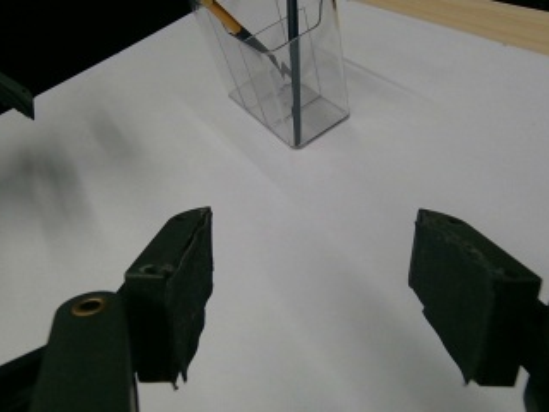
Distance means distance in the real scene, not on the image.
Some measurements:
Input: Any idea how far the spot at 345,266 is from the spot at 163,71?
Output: Approx. 35.2 cm
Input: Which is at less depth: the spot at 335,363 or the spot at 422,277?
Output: The spot at 422,277
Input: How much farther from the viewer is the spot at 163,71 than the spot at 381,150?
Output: Approx. 17.6 cm
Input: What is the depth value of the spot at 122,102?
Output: Approx. 42.7 cm
